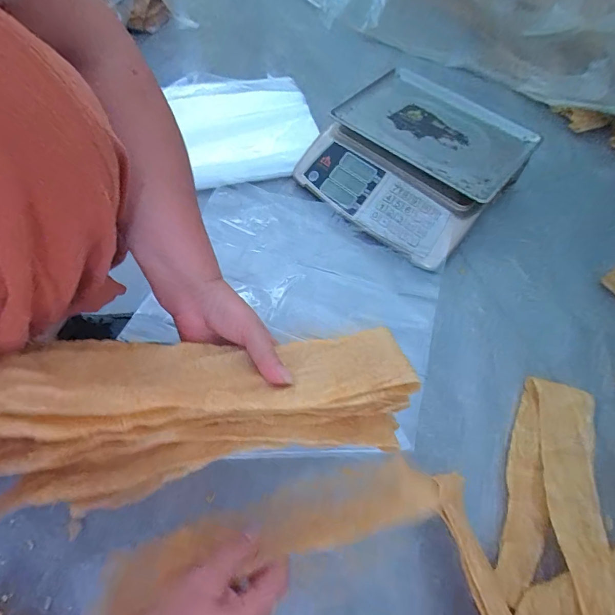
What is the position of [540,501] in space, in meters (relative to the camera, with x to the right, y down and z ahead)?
(0.301, 0.251, 0.463)

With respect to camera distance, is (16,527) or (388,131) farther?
(388,131)

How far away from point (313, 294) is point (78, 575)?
0.476 meters

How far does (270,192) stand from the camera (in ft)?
2.341

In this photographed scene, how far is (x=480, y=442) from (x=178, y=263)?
0.474 metres

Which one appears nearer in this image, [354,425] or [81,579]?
[354,425]

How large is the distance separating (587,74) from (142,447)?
1.126 m

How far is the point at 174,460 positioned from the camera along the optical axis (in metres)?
0.286

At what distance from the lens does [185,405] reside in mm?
263

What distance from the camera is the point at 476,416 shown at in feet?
1.751

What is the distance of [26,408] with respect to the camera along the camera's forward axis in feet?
0.757

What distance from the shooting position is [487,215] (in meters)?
0.725

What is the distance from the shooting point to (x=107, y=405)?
245mm

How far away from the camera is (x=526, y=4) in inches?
33.63

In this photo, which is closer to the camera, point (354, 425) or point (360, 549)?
point (354, 425)

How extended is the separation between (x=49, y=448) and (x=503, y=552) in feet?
1.626

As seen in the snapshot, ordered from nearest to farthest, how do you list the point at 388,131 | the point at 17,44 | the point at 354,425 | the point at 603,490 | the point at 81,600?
the point at 17,44 < the point at 354,425 < the point at 81,600 < the point at 603,490 < the point at 388,131

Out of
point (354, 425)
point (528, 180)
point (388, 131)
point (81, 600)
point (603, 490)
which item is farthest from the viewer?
point (528, 180)

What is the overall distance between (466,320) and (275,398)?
436 mm

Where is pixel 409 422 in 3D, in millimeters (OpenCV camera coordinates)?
(145, 164, 510)

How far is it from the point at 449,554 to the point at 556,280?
1.695 feet

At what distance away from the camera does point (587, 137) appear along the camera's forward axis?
2.857ft

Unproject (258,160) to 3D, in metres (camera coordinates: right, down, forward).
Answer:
(-0.102, -0.304, 0.741)
